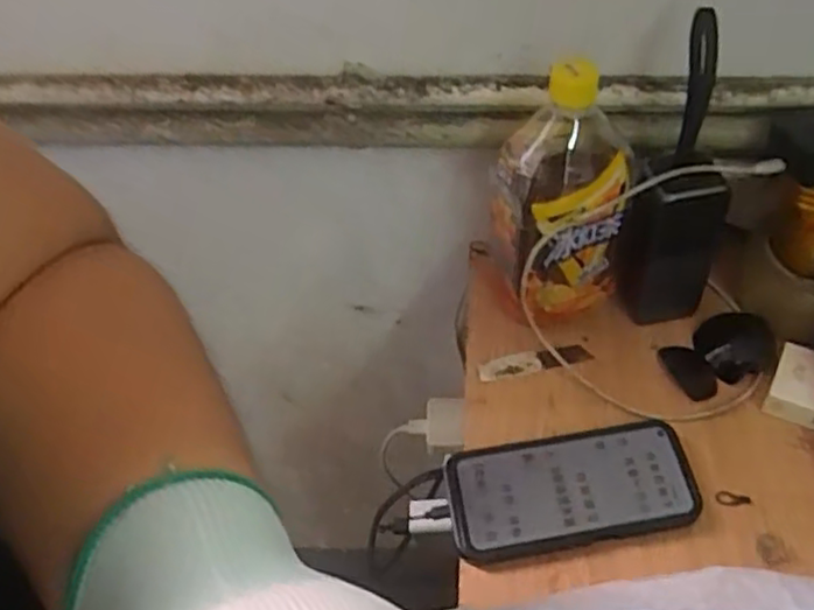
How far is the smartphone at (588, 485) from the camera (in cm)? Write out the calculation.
Edges: (450, 515), (692, 472)
Physical span across the line of sight ≈ 16.5 cm
Apparent span = sqrt((692 - 450)^2 + (515 - 472)^2) = 246 px
Focal length ≈ 800 px
Depth = focal length * physical span / apparent span = 800 * 16.5 / 246 = 53.7 cm
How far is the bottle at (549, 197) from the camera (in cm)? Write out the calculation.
Edges: (587, 61), (535, 312)
Physical span across the line of sight ≈ 18.6 cm
Apparent span = sqrt((587 - 535)^2 + (312 - 61)^2) = 256 px
Depth = focal length * physical span / apparent span = 800 * 18.6 / 256 = 58.1 cm
